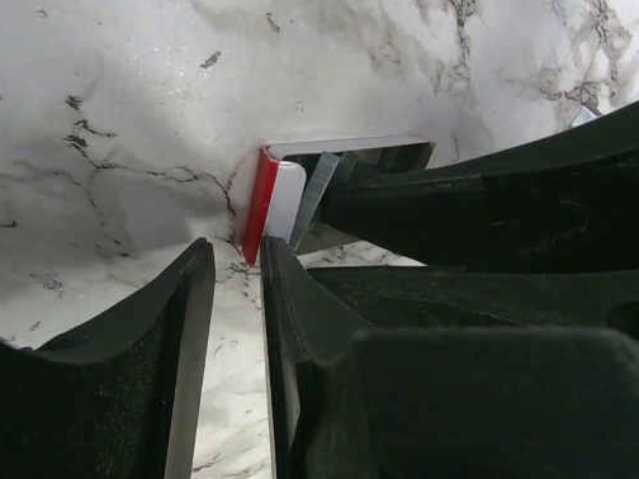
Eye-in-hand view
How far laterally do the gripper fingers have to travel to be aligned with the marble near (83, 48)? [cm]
3.2 centimeters left, approximately.
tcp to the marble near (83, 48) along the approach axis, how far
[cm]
The marble near (83, 48): 1.3 centimeters.
